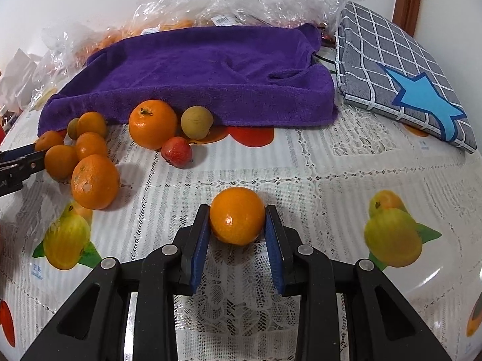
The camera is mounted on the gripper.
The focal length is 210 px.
If the gripper always grabs whichever remaining object is closest to the camera, would it grab the small orange at pixel x=236, y=211 later than the yellow-green fruit at pixel x=197, y=120?

No.

If a lamp at the camera lit two equally pale objects, which would get less light, the yellow-green fruit at pixel x=197, y=120 or the small orange at pixel x=236, y=211?

The yellow-green fruit.

